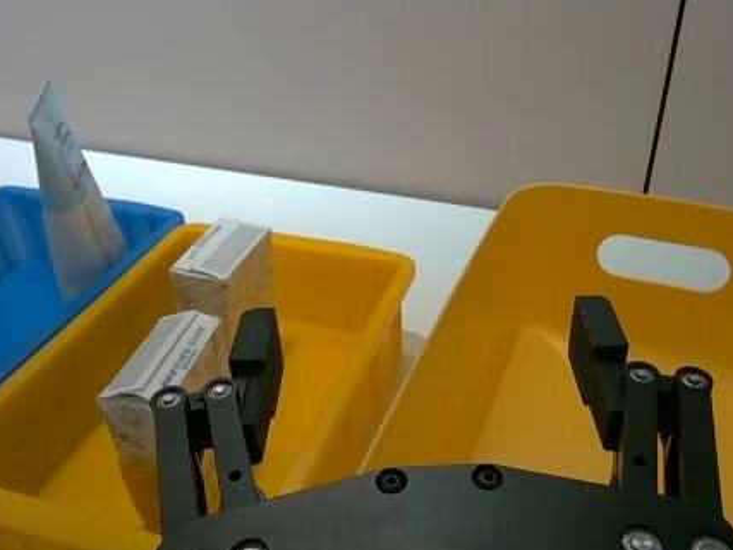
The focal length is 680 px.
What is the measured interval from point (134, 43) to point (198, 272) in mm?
373

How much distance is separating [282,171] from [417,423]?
434mm

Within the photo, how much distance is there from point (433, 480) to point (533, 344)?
36.4 cm

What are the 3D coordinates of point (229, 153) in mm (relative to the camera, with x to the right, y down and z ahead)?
(-140, -125, 699)

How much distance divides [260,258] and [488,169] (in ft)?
0.915

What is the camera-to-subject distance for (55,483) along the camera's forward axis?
1.282ft

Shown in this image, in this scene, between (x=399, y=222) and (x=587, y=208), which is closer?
(x=587, y=208)

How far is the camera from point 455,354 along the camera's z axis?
35.4 centimetres

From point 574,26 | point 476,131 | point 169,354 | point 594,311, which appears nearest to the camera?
point 594,311

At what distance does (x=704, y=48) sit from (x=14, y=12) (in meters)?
0.639

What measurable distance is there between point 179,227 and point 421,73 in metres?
0.243

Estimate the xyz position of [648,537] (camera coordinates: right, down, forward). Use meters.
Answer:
(0.045, 0.042, 0.106)

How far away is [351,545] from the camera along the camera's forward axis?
0.356 feet

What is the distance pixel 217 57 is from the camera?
629 mm

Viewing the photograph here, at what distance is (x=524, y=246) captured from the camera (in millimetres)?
439

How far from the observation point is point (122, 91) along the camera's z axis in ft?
2.276

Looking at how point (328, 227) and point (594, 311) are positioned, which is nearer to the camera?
point (594, 311)

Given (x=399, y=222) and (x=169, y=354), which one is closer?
(x=169, y=354)

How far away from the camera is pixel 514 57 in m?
0.536

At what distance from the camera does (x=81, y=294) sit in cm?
42.4

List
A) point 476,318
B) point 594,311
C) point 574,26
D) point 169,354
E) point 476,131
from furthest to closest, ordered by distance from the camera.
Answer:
1. point 476,131
2. point 574,26
3. point 476,318
4. point 169,354
5. point 594,311

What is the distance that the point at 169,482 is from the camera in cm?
14.3

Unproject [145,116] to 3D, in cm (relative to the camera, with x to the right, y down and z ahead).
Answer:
(-22.8, -16.4, 70.3)
